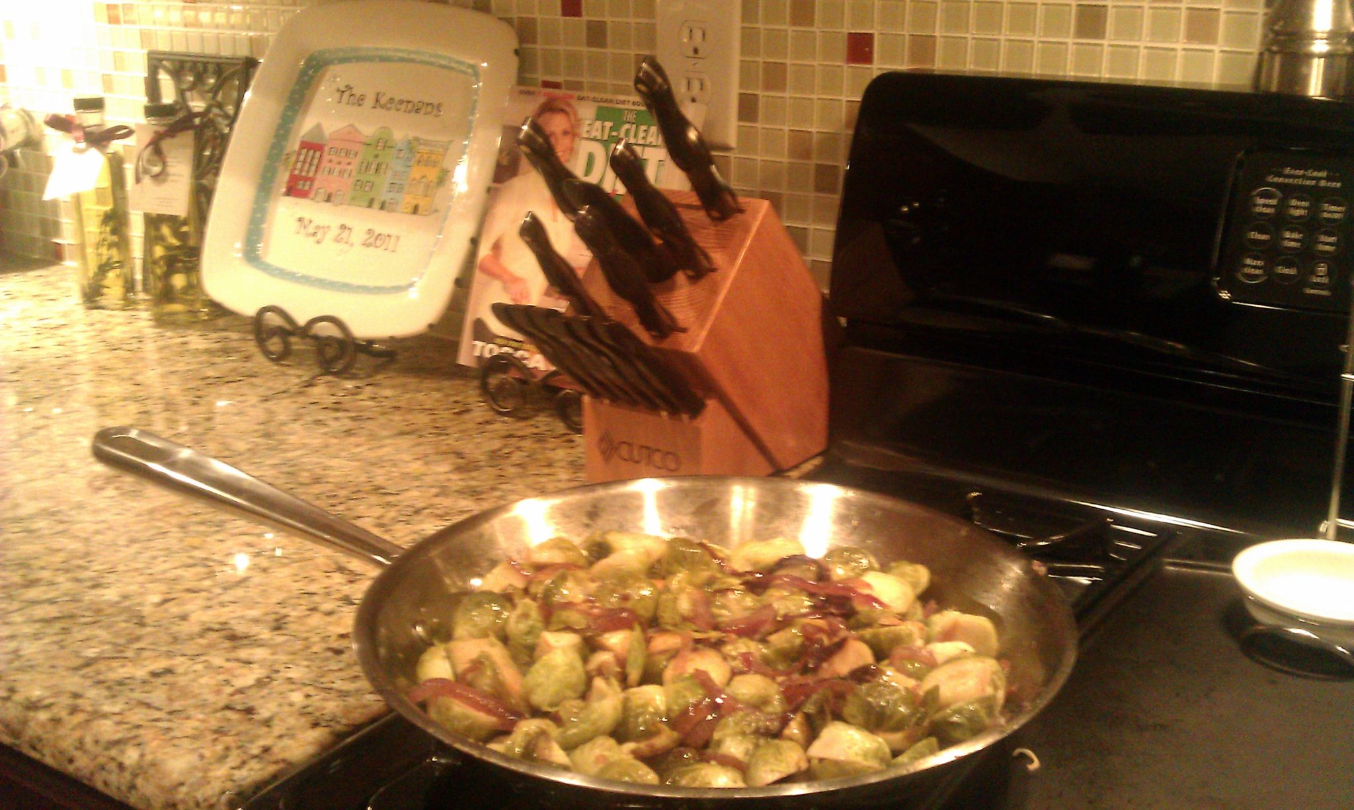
Prompt: For my depth test, please say which of the glass bottle of infused oil @ [175, 249] and the wooden knife block is the farther object.
Response: glass bottle of infused oil

Prompt: Work out how far the cookbook is from the camera's viewpoint. Answer in cm. Just the number.
Response: 152

Prompt: I want to know how far the cookbook @ [529, 192] is from the wooden knife block @ [727, 354]. Answer in cm. Just the number.
Response: 35

